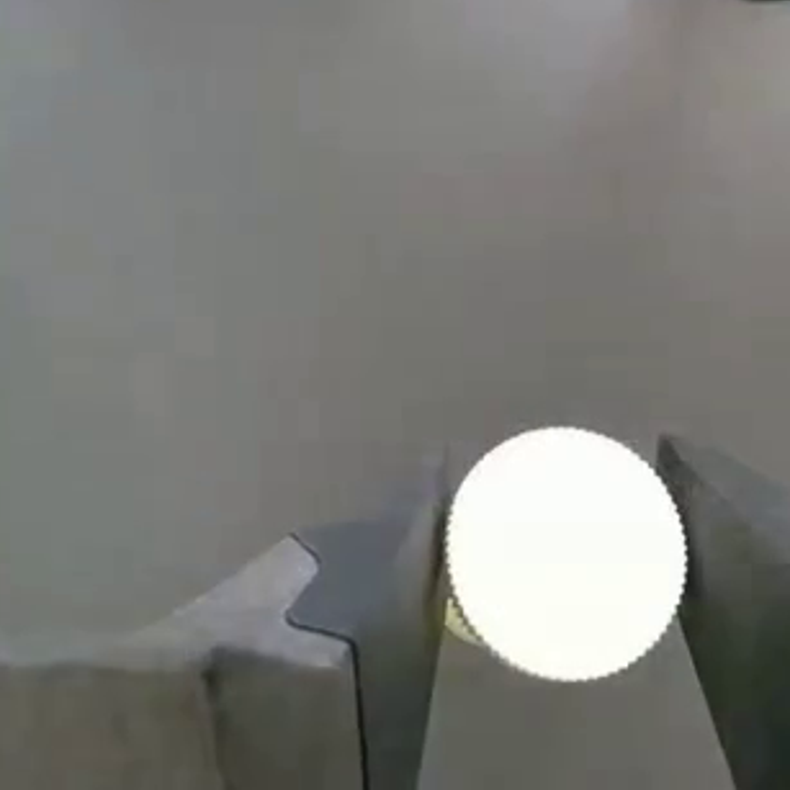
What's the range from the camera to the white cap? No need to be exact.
Approximately 9 centimetres.

